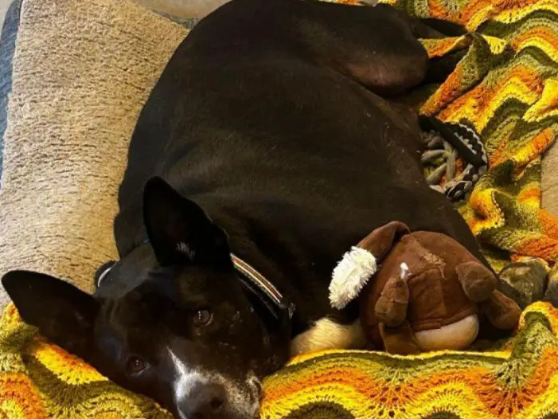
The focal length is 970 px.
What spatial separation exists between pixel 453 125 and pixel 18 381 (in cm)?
137

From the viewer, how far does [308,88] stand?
2131mm

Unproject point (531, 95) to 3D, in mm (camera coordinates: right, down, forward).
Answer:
(626, -283, 2415)

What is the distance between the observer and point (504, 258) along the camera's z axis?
81.2 inches

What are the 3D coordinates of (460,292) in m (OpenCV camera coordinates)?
(0.29, 0.13, 1.55)

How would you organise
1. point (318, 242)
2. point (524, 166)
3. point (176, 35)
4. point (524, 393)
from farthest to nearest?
point (176, 35) → point (524, 166) → point (318, 242) → point (524, 393)

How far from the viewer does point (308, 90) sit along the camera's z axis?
2.13 meters

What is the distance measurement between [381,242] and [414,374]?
25 cm

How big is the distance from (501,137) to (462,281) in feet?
3.08

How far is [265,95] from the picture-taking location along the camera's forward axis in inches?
81.7

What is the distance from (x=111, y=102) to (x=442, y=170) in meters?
0.87

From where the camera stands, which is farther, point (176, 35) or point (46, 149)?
point (176, 35)

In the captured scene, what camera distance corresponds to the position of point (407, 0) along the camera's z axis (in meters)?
2.80

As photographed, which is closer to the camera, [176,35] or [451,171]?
[451,171]

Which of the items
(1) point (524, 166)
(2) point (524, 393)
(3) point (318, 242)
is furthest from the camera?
(1) point (524, 166)

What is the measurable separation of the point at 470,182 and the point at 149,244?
0.94 metres

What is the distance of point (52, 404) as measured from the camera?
1447 millimetres

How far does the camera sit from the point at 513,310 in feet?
5.18

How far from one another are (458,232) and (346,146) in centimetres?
34

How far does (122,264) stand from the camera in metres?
1.59

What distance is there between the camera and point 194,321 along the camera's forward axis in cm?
147

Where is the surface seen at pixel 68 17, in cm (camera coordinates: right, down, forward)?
(-58, -53, 267)
